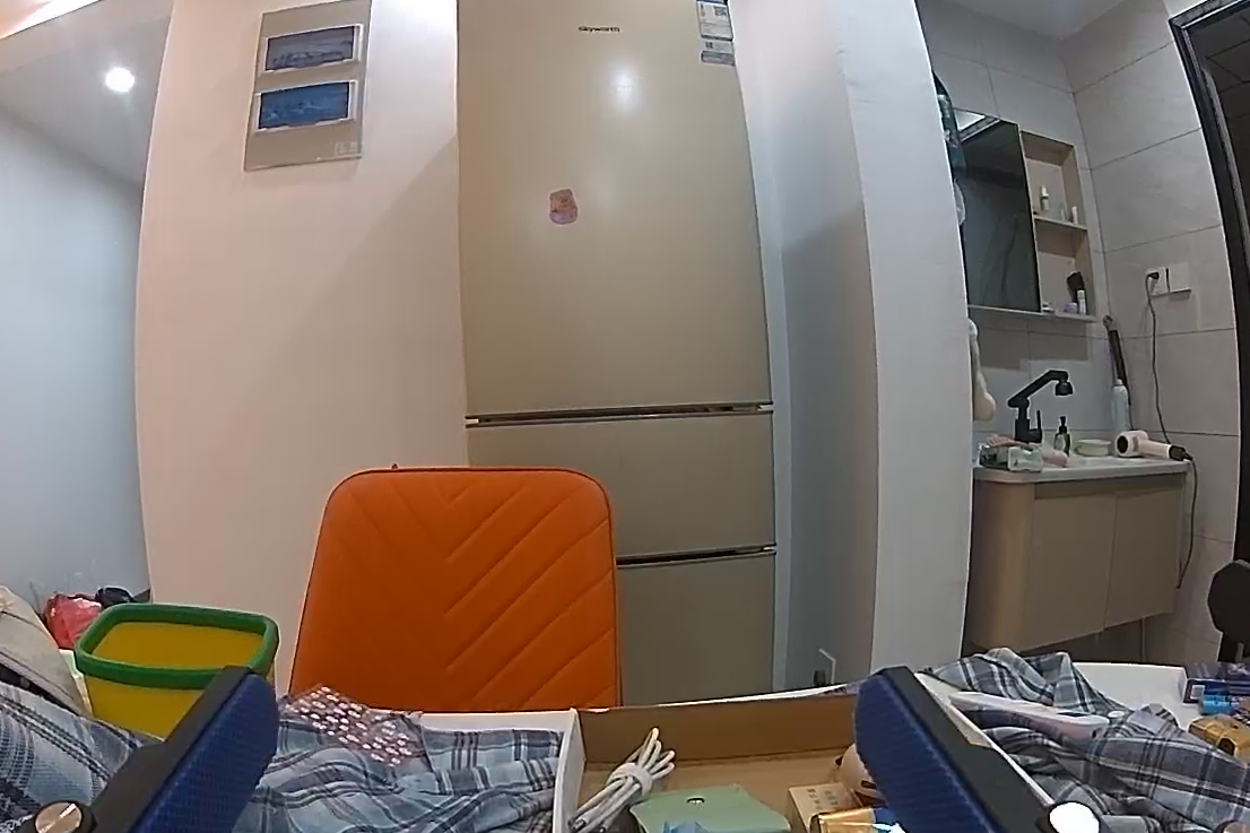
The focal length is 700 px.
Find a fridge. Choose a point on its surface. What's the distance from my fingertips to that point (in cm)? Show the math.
Where the fingertips would meet: at (566, 651), depth ≈ 13.1 cm
Fridge: at (615, 331), depth ≈ 113.9 cm
Ahead = object depth - fingertip depth = 113.9 - 13.1 = 100.8 cm
Right of the fingertips ≈ 7.9 cm
Down from the fingertips ≈ -26.5 cm
Straight-line distance = √(ahead² + right² + down²) = √(100.8² + 7.9² + (-26.5)²) = 104.5 cm
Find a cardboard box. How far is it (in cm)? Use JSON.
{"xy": [766, 745], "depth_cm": 41.5}
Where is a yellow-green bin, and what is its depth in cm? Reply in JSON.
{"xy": [170, 648], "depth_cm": 43.5}
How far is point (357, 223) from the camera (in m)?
1.595
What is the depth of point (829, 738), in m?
0.413
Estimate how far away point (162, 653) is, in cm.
43.0
